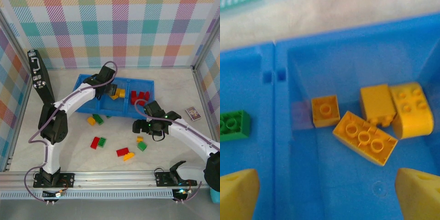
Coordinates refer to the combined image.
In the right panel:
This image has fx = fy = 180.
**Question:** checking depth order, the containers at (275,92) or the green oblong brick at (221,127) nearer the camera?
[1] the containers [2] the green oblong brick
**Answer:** [1] the containers

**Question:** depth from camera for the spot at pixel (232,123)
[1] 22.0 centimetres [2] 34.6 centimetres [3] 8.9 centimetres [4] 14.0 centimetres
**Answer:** [1] 22.0 centimetres

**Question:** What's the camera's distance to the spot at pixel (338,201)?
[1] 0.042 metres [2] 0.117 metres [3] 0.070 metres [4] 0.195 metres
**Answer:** [4] 0.195 metres

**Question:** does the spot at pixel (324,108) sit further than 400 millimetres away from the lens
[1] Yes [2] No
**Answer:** [2] No

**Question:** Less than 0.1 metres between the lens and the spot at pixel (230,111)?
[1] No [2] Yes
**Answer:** [1] No

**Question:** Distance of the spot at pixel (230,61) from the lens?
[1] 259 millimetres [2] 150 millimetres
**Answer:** [2] 150 millimetres

